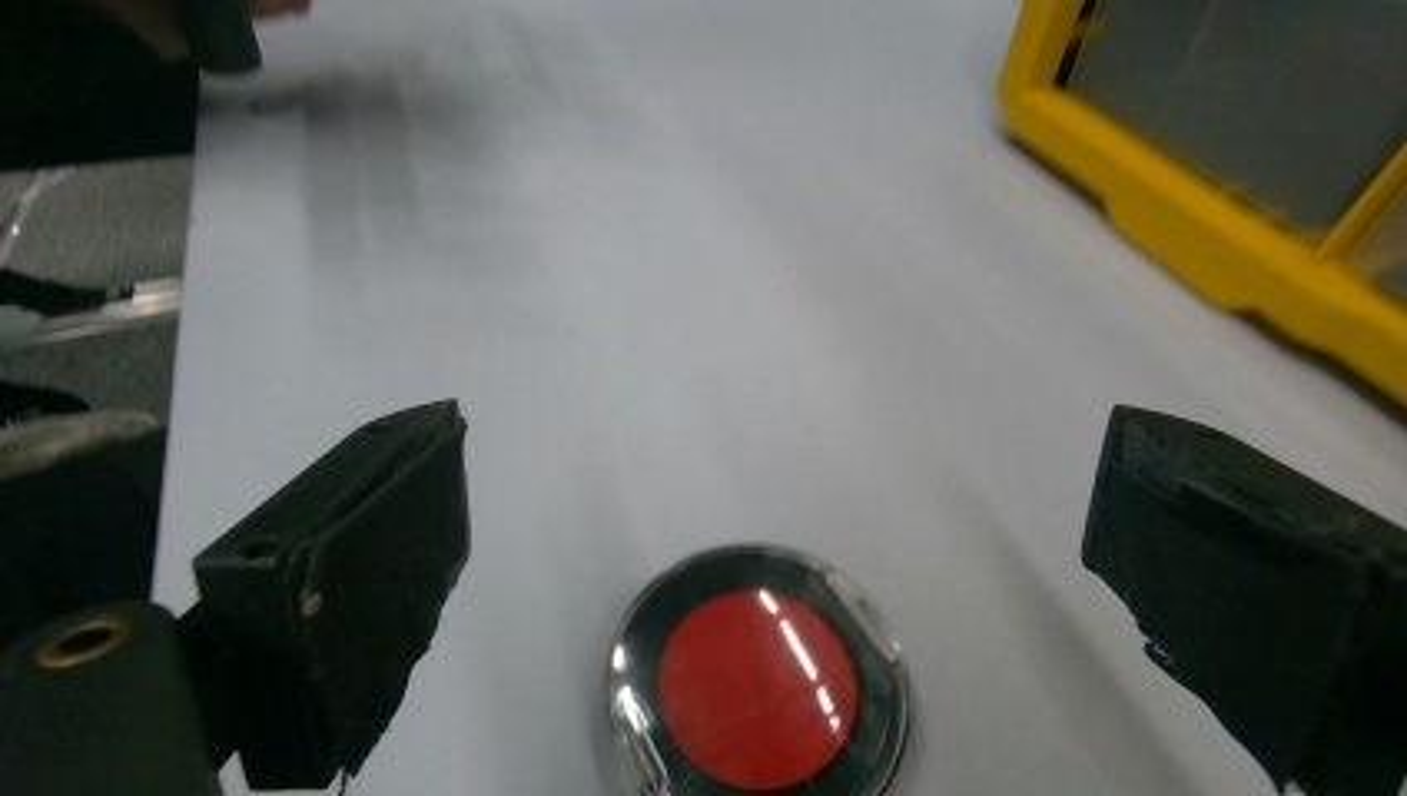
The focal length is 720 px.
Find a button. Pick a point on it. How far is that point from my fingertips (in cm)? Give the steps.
Where the fingertips would meet: pixel (759, 439), depth ≈ 11.2 cm
Button: pixel (761, 694), depth ≈ 14.4 cm
Forward = object depth − fingertip depth = 14.4 − 11.2 = 3.2 cm
Right of the fingertips ≈ 0.3 cm
Down from the fingertips ≈ 5.3 cm
Distance = √(forward² + right² + down²) = √(3.2² + 0.3² + 5.3²) = 6.2 cm
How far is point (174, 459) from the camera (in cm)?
19.0
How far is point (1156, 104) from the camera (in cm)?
25.0
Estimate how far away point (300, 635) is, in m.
0.062
